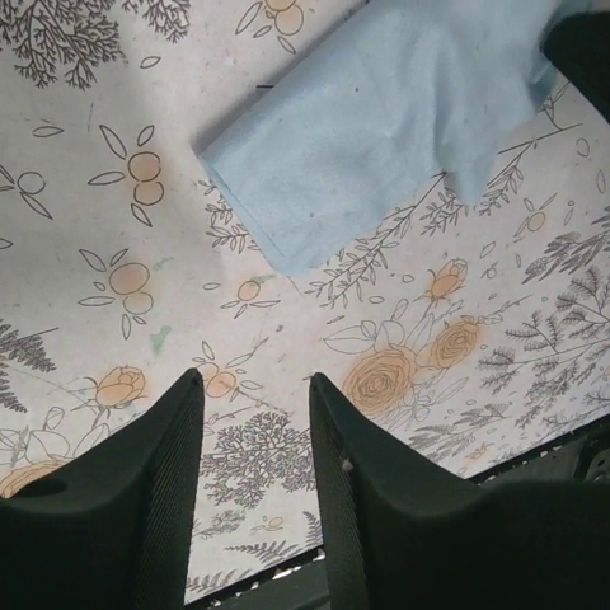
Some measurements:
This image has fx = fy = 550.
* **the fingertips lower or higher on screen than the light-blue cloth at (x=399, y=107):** lower
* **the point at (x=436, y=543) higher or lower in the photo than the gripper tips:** lower
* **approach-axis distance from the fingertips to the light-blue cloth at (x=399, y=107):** 8.5 cm
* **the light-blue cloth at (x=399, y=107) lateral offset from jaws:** 4.6 cm right
